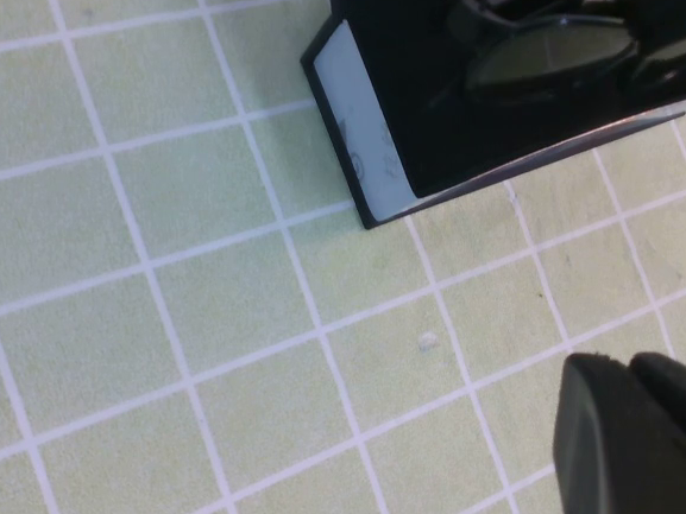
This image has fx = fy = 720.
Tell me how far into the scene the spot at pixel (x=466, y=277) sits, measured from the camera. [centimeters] 26.9 centimeters
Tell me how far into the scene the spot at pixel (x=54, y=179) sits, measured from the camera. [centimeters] 22.7 centimeters
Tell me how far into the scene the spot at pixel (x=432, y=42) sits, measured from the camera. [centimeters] 23.4 centimeters
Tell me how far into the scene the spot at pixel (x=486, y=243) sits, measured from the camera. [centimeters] 27.5 centimeters
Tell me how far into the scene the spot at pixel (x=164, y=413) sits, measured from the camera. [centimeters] 22.5 centimeters
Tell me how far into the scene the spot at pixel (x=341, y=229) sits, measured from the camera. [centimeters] 25.6 centimeters
